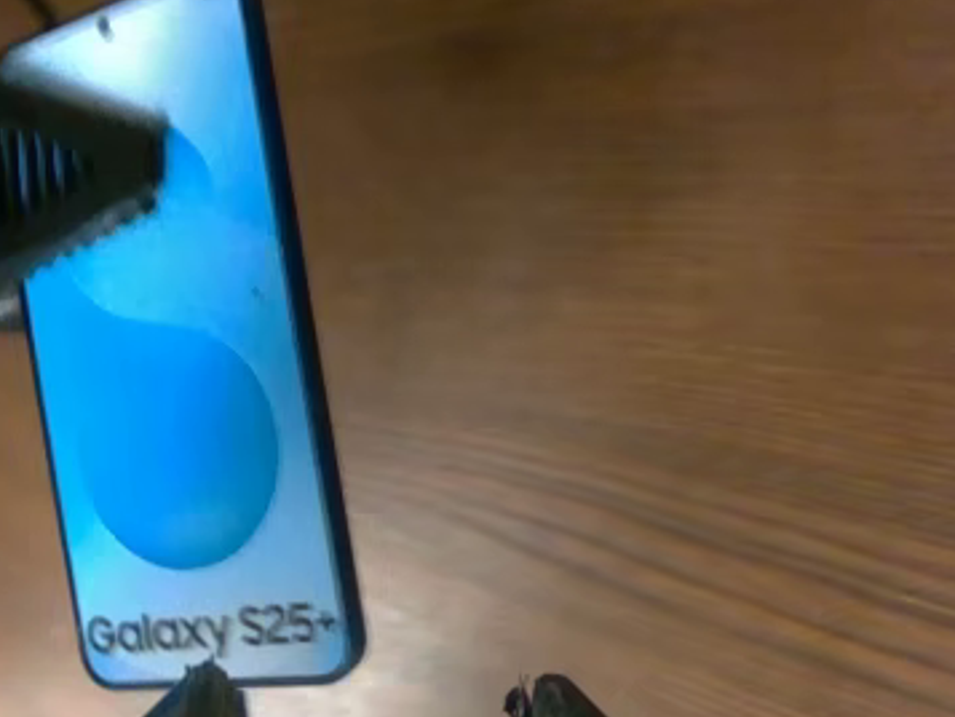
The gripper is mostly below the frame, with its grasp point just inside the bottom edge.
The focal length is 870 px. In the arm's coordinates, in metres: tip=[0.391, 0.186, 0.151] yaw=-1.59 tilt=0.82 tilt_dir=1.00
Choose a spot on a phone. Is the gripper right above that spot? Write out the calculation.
Phone: pixel (175, 365)
Spot straight below the gripper: (828, 524)
Gap right in the picture ≈ -0.102 m
Gap up in the picture ≈ 0.037 m
Picture right, in the arm's axes = (cos(yaw), sin(yaw)) = (cos(-1.59), sin(-1.59)) = (-0.019, -1.000)
Picture up, in the arm's axes = (-sin(yaw), cos(yaw)) = (1.000, -0.019)
Move = gap right × picture right + gap up × picture up = -0.102 × (-0.019, -1.000) + 0.037 × (1.000, -0.019) = (0.039, 0.101) m
Goal = tip + move = (0.391, 0.186) + (0.039, 0.101) = (0.430, 0.287) m
Length of the move = √(0.039² + 0.101²) = 0.108 m
Lined up (within 0.02 m)? 0.108 ≥ 0.02, so no
